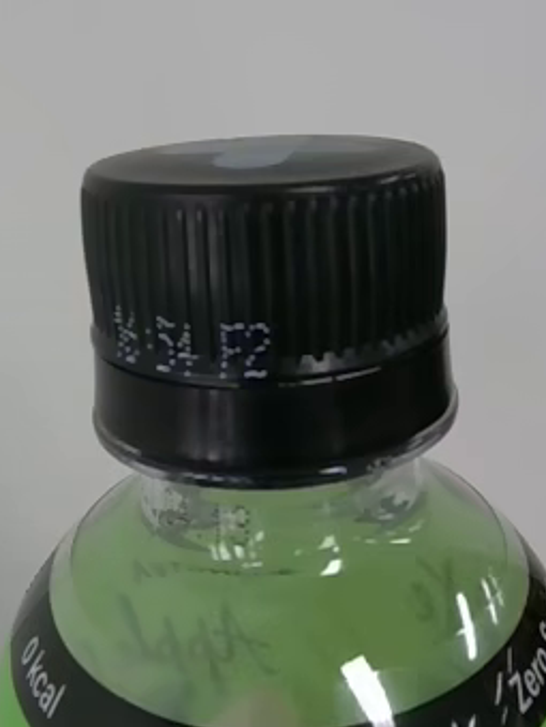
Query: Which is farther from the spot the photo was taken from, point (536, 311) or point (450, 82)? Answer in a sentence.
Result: When point (536, 311) and point (450, 82) are compared by camera distance, the farther is point (536, 311).
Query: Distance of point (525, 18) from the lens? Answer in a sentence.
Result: The distance between the lens and point (525, 18) is 29.1 centimeters.
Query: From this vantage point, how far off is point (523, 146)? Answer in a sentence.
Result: Point (523, 146) appears at a camera distance of 31.6 centimeters.
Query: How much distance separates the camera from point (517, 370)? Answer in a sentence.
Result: In this image, the depth of point (517, 370) is roughly 37.7 centimeters.
